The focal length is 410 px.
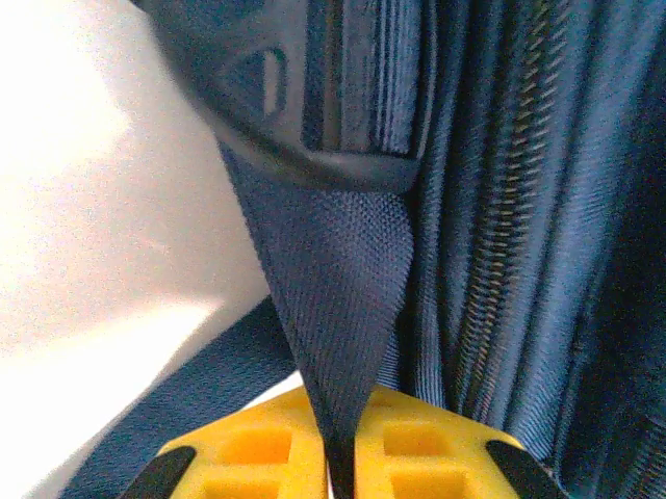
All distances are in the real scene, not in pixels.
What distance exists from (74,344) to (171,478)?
2.53 inches

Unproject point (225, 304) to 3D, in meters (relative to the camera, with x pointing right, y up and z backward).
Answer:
(-0.032, -0.016, -0.119)

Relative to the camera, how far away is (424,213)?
0.090 meters

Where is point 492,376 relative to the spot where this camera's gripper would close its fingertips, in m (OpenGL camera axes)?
(0.037, 0.004, -0.005)

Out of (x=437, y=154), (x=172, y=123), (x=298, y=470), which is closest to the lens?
(x=298, y=470)

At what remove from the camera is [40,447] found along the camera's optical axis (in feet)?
0.333

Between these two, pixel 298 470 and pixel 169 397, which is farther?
pixel 169 397

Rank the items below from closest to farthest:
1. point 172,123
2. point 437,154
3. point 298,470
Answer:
point 298,470 < point 437,154 < point 172,123

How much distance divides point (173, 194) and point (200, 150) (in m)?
0.014

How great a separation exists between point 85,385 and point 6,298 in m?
0.028

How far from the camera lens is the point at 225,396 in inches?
4.52

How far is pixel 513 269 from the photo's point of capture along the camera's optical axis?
0.296 feet

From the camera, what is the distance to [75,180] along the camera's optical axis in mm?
100

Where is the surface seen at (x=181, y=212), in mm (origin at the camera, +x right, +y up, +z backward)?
(-41, 10, -111)

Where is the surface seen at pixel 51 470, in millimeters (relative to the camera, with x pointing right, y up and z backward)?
(-72, -56, -103)

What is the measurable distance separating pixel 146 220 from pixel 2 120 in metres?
0.037

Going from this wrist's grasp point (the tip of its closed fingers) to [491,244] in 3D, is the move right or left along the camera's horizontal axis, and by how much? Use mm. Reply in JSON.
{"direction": "right", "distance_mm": 33}

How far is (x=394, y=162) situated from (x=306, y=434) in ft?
0.173

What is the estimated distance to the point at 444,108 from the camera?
84mm

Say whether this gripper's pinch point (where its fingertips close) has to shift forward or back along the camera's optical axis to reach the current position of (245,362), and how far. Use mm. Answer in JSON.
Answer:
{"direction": "forward", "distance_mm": 23}

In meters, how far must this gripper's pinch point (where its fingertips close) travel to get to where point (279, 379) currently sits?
0.029

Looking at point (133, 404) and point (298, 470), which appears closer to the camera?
point (298, 470)

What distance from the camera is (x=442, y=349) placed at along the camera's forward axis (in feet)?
0.328

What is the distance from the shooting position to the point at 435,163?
0.283 ft

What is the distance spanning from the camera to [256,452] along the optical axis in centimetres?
7.3

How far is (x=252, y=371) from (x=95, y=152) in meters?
0.071

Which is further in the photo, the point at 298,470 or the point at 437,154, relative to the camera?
the point at 437,154
